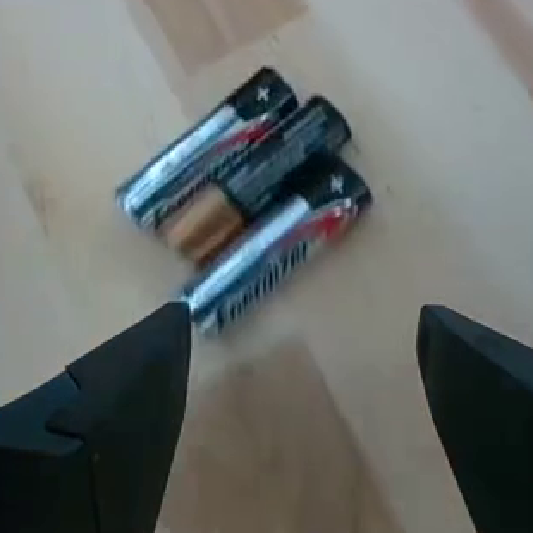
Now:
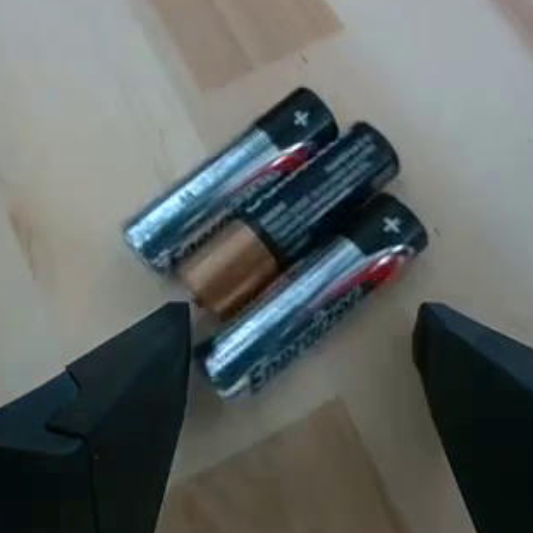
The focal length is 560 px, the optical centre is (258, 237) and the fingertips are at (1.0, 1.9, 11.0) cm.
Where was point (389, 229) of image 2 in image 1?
[336, 188]
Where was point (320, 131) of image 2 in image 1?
[282, 104]
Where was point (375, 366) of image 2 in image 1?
[330, 308]
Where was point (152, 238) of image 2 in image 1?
[139, 201]
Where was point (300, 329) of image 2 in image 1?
[260, 274]
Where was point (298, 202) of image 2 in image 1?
[260, 166]
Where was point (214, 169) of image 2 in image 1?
[190, 140]
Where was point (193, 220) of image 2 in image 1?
[173, 185]
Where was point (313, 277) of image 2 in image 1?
[273, 231]
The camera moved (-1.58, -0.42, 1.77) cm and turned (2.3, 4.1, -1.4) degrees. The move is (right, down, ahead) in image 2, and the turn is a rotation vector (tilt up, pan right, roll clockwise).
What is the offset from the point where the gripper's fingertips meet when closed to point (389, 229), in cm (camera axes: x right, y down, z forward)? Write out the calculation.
In image 1: (336, 188)
Lens distortion: small
Corrected for the turn = (336, 188) rotated by (-2.3, -4.1, 1.4) degrees = (296, 212)
Shift in x = 296 - 389 = -93 px
Pixels from centre = 296 - 258 = 38 px
Depth = (focal length * move right - pixels from centre * move ahead) / shift = (560 * (-1.58) - 38 * 1.77) / (-93) = (-884.8 - 67.26) / (-93) = -952.06 / (-93) = 10.2 cm
Right of the camera = (x - centre x) * depth / focal length = (389 - 258) * 10.2 / 560 = 2.4 cm
Down from the camera = (y - centre y) * depth / focal length = (229 - 237) * 10.2 / 560 = -0.1 cm
Offset = (right, down, depth) - fingertips = (2.4, -0.1, 10.2) - (1.0, 1.9, 11.0) = (1.4, -2.0, -0.8) cm
Is that point where the fingertips would close? no
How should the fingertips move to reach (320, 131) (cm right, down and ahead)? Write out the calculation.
In image 1: (282, 104)
Lens distortion: small
Corrected for the turn = (282, 104) rotated by (-2.3, -4.1, 1.4) degrees = (245, 128)
Shift in x = 245 - 320 = -75 px
Pixels from centre = 245 - 258 = -13 px
Depth = (focal length * move right - pixels from centre * move ahead) / shift = (560 * (-1.58) - (-13) * 1.77) / (-75) = (-884.8 - (-23.01)) / (-75) = -861.79 / (-75) = 11.5 cm
Right of the camera = (x - centre x) * depth / focal length = (320 - 258) * 11.5 / 560 = 1.3 cm
Down from the camera = (y - centre y) * depth / focal length = (131 - 237) * 11.5 / 560 = -2.2 cm
Offset = (right, down, depth) - fingertips = (1.3, -2.2, 11.5) - (1.0, 1.9, 11.0) = (0.3, -4.1, 0.5) cm
Is that point where the fingertips would close? no
